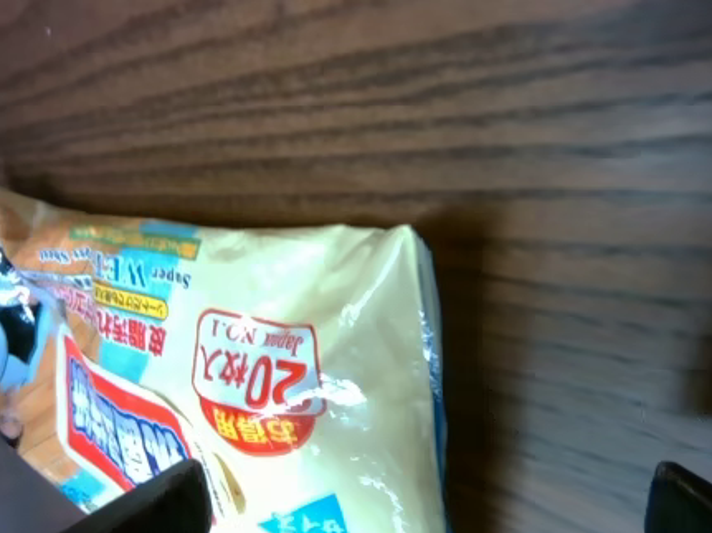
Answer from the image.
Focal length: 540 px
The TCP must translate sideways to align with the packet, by 66 mm left.
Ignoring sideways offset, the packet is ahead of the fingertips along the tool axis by 50 mm.
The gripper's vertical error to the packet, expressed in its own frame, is 2 mm up.
